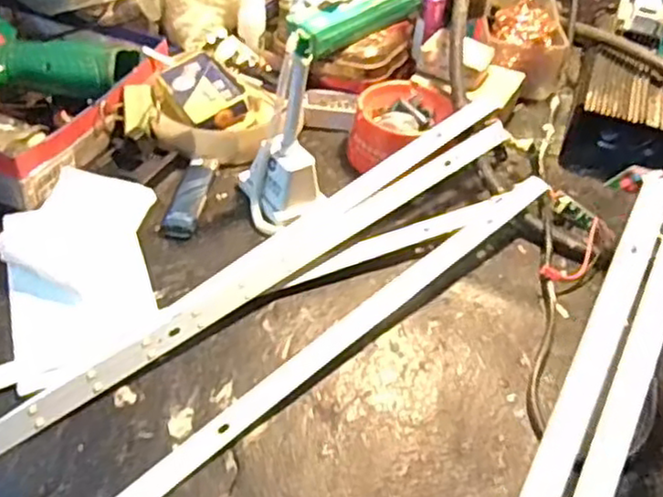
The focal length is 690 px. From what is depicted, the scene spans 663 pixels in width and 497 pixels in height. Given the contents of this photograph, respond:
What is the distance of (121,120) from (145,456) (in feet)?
0.915

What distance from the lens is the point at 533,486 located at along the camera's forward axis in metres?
0.335

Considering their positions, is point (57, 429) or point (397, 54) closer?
point (57, 429)

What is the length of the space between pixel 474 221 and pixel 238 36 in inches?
11.40

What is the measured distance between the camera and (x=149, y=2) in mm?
596

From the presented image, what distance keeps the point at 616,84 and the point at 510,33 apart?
0.106 m

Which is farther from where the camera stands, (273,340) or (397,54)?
(397,54)

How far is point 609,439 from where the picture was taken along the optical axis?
1.126ft

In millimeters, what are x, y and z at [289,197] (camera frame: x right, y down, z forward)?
(-31, -38, 497)

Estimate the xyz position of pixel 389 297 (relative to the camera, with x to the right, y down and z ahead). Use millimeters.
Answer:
(37, 30, 453)

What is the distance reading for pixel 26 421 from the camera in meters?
0.374

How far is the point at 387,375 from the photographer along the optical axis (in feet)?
1.387

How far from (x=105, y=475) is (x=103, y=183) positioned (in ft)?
0.702

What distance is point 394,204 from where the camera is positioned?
1.614ft

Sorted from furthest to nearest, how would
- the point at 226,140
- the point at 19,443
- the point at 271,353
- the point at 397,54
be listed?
the point at 397,54
the point at 226,140
the point at 271,353
the point at 19,443

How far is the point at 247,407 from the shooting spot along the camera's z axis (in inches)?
15.54

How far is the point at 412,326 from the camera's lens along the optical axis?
45.0cm

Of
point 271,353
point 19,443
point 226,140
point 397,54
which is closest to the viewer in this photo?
point 19,443

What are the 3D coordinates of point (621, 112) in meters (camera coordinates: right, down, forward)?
(0.227, -0.108, 0.541)

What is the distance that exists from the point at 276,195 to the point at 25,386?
0.676 ft

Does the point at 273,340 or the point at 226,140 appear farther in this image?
the point at 226,140

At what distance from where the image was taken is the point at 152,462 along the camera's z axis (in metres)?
0.372

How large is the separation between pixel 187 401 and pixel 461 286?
19.8cm
